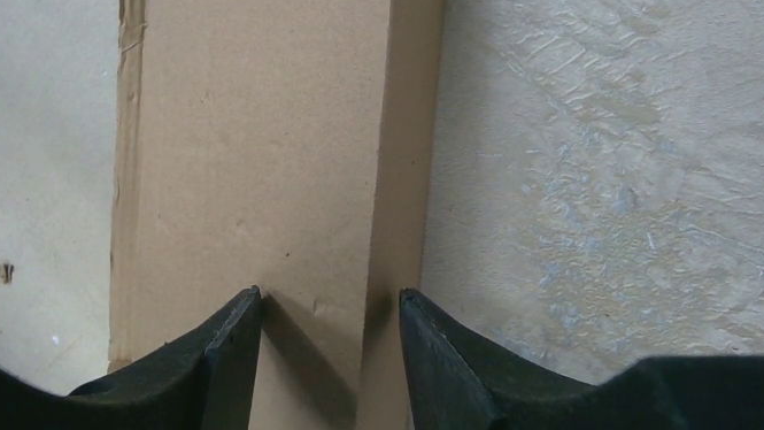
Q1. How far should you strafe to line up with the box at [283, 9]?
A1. Around 0.014 m to the left.

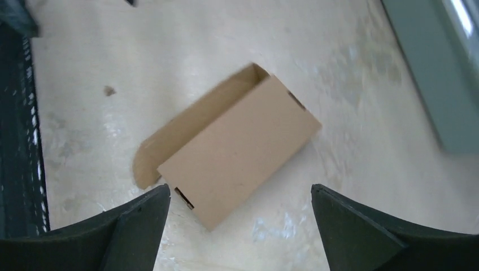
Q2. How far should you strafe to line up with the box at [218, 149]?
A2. Around 0.027 m to the left.

